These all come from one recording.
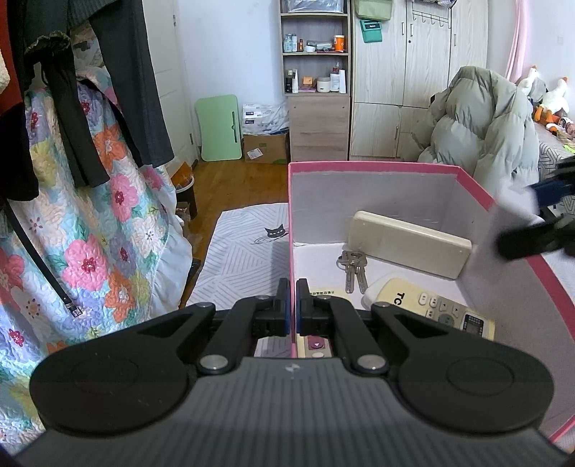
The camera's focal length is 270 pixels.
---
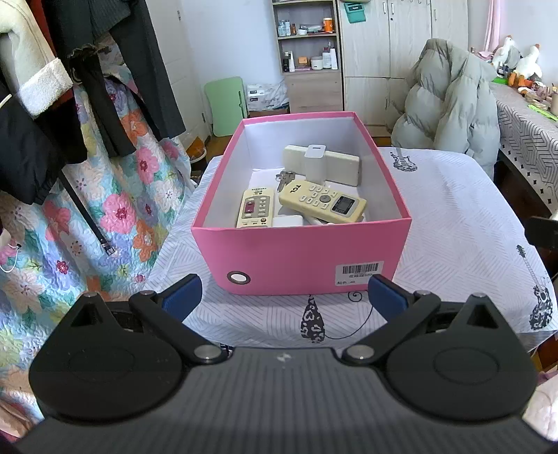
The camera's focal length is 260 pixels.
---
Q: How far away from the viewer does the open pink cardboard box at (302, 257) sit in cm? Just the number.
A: 24.5
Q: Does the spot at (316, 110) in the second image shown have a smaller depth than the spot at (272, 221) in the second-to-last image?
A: no
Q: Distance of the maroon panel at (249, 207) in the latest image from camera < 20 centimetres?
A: no
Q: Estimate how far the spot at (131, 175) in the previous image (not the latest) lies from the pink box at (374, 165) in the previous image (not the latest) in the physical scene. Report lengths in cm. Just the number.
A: 86.9
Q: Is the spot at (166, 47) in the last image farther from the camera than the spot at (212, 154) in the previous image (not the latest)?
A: no
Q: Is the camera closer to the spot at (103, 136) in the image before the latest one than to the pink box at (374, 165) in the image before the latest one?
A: no
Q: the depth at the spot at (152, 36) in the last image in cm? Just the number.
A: 69.5
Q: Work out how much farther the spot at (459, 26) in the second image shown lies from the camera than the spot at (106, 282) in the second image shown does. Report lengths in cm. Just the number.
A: 52.7
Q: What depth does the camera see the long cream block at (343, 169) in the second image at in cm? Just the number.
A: 42.3
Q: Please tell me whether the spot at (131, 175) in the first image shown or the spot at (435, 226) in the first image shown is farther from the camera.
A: spot at (131, 175) in the first image shown
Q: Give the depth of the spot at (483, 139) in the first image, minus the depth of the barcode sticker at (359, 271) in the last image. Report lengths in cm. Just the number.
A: 50.2
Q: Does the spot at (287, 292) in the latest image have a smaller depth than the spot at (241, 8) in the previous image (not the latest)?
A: yes
